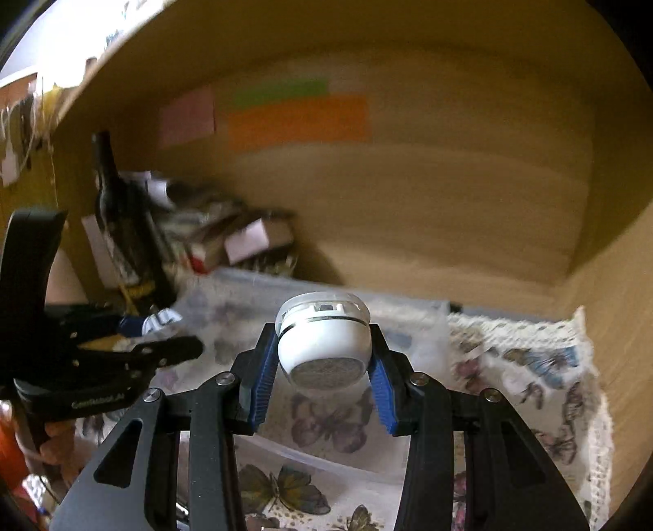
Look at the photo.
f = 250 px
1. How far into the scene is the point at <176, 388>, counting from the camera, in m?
0.220 m
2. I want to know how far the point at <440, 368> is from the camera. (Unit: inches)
9.0 in
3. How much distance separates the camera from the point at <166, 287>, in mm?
337 mm
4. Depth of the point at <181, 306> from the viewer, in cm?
33.0 cm
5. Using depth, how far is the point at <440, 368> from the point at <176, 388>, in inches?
11.1 in
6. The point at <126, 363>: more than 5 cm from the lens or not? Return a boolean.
true
